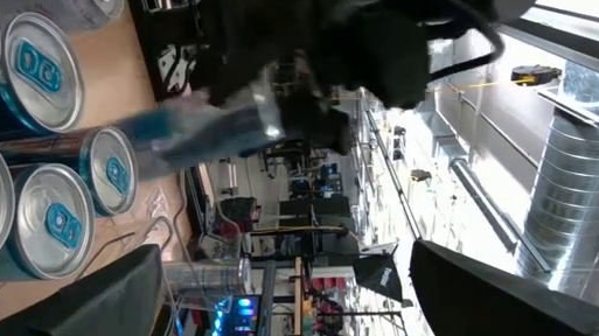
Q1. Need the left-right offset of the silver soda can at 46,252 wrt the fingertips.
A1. 96mm left

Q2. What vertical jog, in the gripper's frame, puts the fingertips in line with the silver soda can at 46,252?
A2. 23mm down

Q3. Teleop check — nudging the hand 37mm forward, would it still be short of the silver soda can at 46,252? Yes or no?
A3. yes

